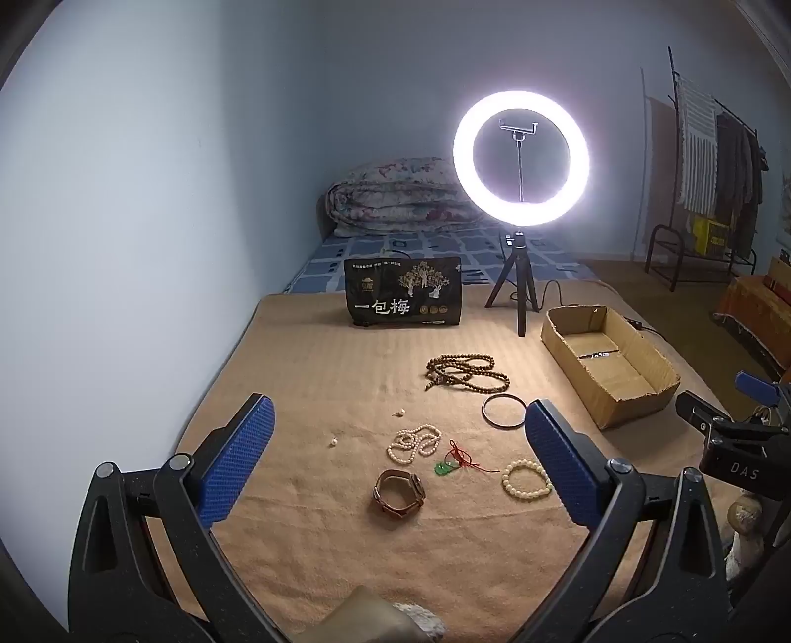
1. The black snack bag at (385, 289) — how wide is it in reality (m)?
0.131 m
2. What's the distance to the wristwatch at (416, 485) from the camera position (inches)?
12.1 in
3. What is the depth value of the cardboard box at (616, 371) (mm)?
439 mm
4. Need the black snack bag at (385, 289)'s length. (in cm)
23.4 cm
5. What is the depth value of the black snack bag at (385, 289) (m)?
0.613 m
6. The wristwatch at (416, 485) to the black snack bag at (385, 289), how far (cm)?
39.4 cm
